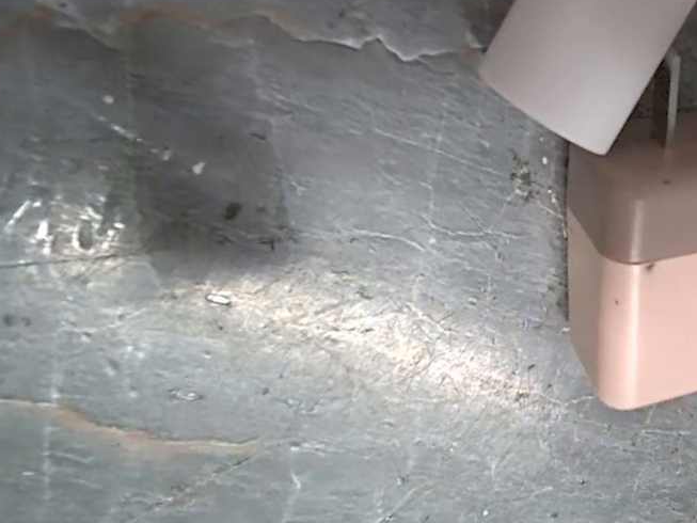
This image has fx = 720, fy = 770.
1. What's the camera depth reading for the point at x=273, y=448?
15.4 centimeters
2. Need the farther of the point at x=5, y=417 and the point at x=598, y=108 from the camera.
the point at x=5, y=417
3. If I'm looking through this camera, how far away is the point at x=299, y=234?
13.4 centimeters
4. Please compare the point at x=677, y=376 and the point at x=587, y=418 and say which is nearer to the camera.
the point at x=677, y=376
